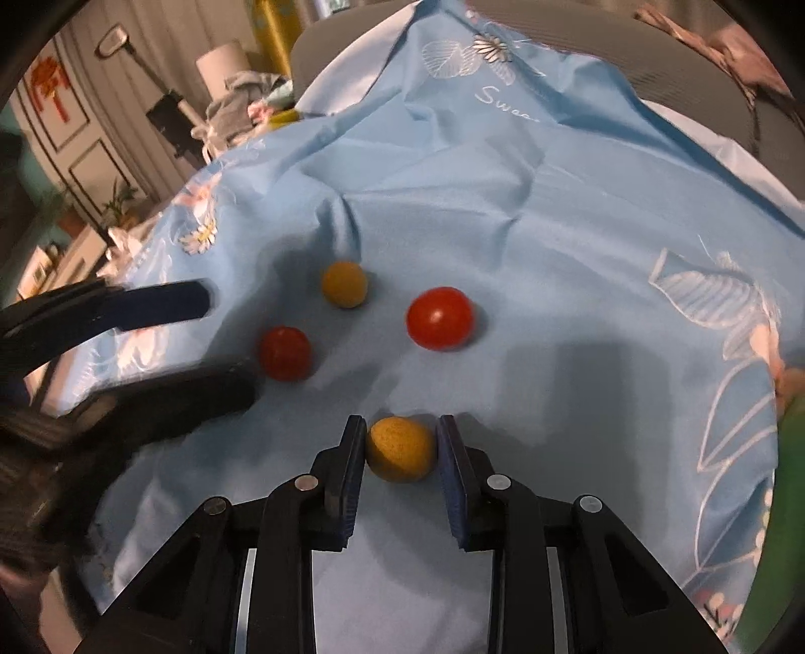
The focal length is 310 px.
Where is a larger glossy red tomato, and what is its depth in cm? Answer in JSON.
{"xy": [439, 318], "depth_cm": 13.1}
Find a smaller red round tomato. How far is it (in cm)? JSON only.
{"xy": [285, 352], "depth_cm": 14.4}
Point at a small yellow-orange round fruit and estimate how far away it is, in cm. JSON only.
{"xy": [401, 449], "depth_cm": 10.5}
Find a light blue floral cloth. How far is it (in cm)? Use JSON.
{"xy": [579, 252], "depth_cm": 13.7}
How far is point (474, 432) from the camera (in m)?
0.128
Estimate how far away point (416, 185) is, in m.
0.185
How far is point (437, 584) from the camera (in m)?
0.097
